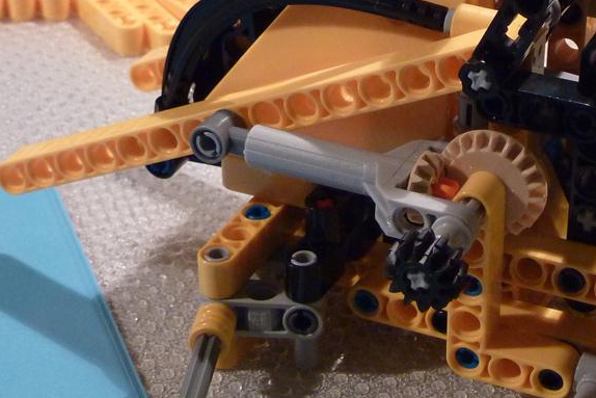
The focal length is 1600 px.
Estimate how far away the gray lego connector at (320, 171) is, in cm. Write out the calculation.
Opposite edges: (195, 158), (477, 204)
Actual span ≈ 5.1 cm
Span in pixels = √((477 − 195)² + (204 − 158)²) = 286 px
Depth = focal length × actual span / span in pixels = 1600 × 5.1 / 286 = 28.5 cm
